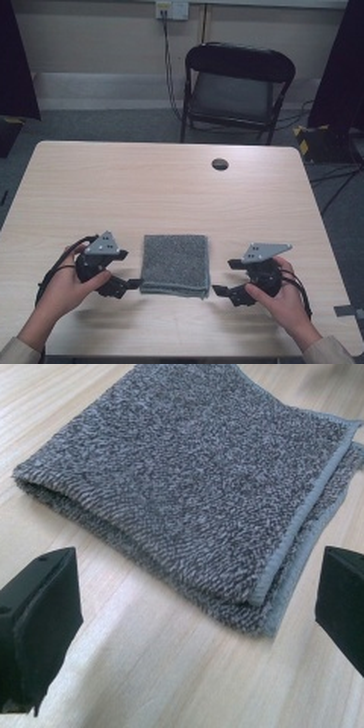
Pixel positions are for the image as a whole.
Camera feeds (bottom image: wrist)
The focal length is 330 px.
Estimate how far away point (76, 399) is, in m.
0.21
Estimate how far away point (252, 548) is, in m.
0.15
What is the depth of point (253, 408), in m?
0.20
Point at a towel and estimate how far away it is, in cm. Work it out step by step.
Position in the image: (193, 478)
Opposite edges: (84, 411), (318, 537)
Apparent size = sqrt((318 - 84)**2 + (537 - 411)**2) = 266 px
Actual size ~ 13.8 cm
Distance from the camera = focal length * actual size / apparent size = 330 * 13.8 / 266 = 17.1 cm
